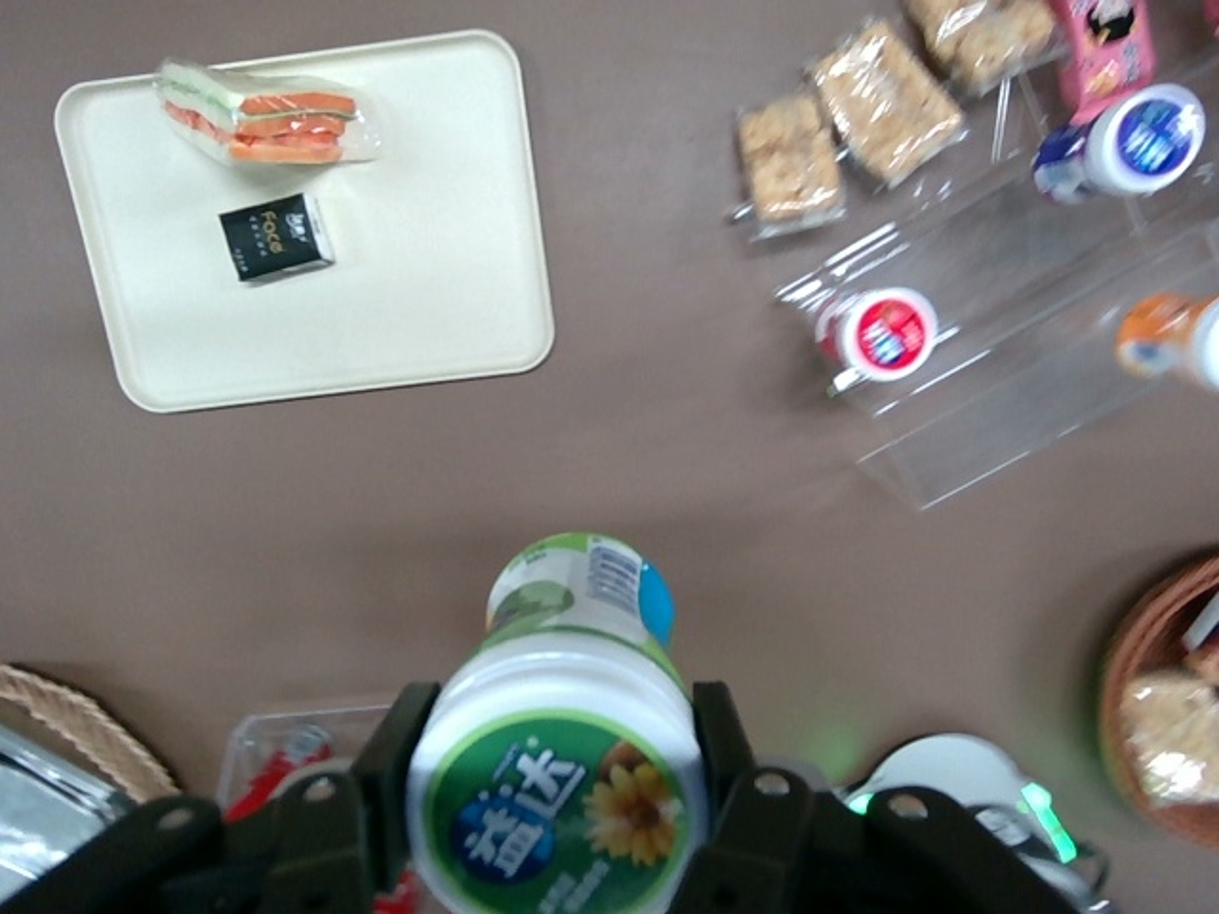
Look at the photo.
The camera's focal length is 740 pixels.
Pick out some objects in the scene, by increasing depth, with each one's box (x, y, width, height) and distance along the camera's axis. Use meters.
- orange white bottle: [1116, 293, 103, 97]; 0.404 m
- blue white bottle: [1032, 84, 174, 120]; 0.418 m
- red white bottle: [815, 288, 124, 95]; 0.445 m
- wrapped snack bar: [156, 59, 223, 107]; 0.489 m
- pink package: [1051, 0, 105, 124]; 0.506 m
- wrapped snack bar: [808, 21, 156, 166]; 0.539 m
- wrapped snack bar: [737, 93, 109, 147]; 0.542 m
- small black packet: [219, 194, 114, 88]; 0.579 m
- brown wicker basket: [1099, 556, 120, 293]; 0.608 m
- white tray: [55, 30, 499, 381]; 0.610 m
- wrapped snack bar: [1122, 670, 97, 135]; 0.624 m
- brown wicker basket: [0, 665, 179, 139]; 0.683 m

